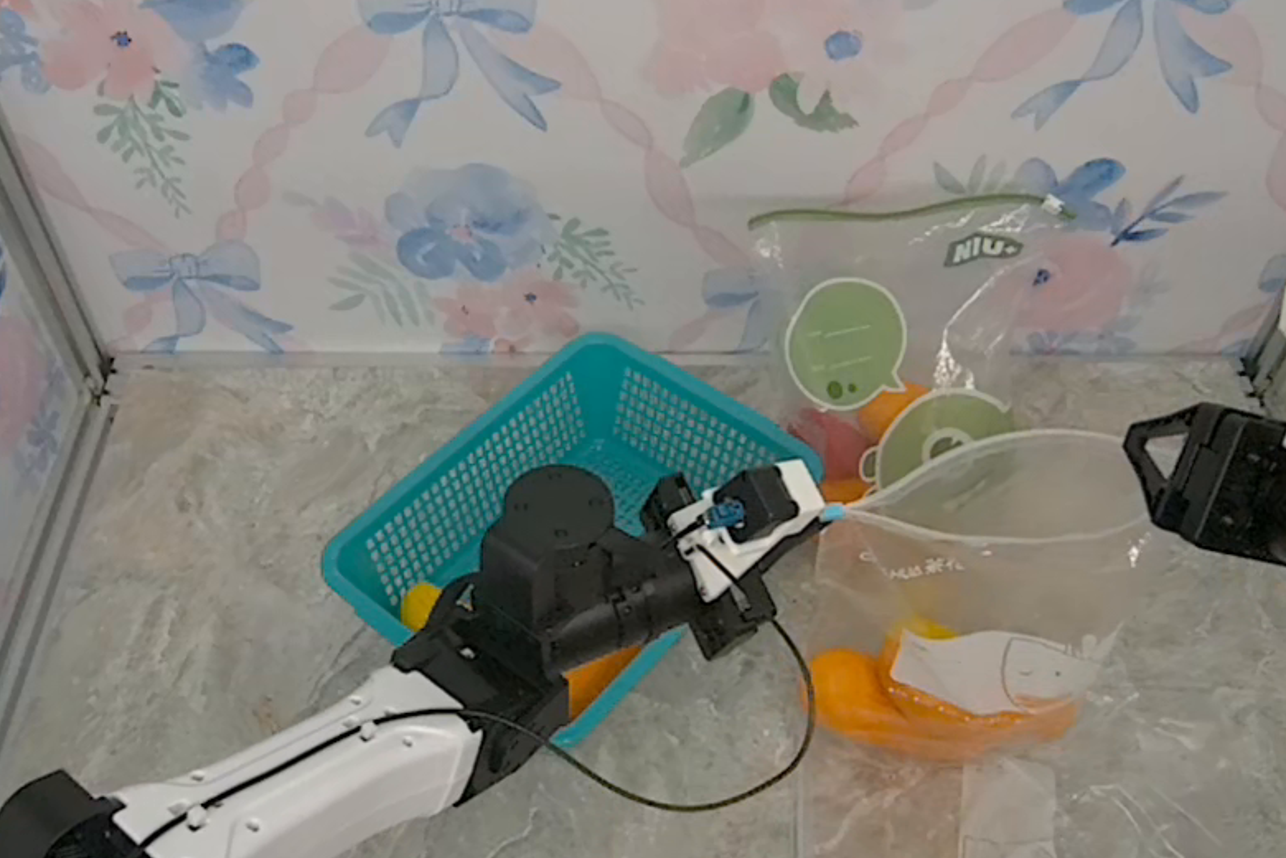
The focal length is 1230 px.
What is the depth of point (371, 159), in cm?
109.3
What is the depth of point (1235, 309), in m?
1.229
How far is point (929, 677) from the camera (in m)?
0.842
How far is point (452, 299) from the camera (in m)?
1.214
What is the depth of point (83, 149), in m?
1.076
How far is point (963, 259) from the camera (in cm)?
98.3
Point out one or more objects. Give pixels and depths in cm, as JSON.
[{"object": "clear zip-top bag green print", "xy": [866, 304], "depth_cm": 97.5}]
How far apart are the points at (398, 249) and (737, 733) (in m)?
0.551
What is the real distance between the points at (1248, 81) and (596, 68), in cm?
54.9
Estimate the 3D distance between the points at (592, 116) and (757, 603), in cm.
54.3
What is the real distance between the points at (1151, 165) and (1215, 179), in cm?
6.7
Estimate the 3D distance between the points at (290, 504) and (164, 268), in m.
0.275
